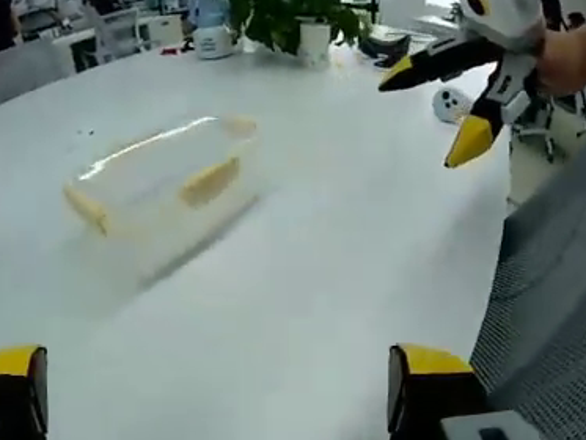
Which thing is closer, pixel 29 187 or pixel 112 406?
pixel 112 406

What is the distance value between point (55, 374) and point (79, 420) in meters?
0.04

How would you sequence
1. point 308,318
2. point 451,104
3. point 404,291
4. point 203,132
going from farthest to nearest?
1. point 451,104
2. point 203,132
3. point 404,291
4. point 308,318

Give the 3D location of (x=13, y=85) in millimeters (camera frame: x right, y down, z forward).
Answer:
(-1098, -533, 899)

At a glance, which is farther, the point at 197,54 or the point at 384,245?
the point at 197,54

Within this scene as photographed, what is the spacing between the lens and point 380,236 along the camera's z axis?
311mm

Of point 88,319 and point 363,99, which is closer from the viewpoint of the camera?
point 88,319

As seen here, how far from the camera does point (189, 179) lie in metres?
0.25

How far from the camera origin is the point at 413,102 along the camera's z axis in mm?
604

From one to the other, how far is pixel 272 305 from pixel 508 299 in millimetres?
217

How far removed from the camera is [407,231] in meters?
0.32

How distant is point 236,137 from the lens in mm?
333

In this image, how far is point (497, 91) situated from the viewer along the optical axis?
0.23 metres

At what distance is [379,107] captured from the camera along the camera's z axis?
0.57 m

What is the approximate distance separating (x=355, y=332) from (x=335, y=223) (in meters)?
0.12

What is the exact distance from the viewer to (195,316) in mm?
232

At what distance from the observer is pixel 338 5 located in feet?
2.33

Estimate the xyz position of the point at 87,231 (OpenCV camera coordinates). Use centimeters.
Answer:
(-20.7, 1.5, 29.2)

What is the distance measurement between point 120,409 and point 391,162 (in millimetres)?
396

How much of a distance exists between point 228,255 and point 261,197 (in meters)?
0.09

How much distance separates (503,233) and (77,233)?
46.0 centimetres

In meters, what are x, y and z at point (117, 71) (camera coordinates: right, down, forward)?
(-0.516, -0.447, 0.826)

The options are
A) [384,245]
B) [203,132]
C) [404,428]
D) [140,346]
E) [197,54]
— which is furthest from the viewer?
[197,54]
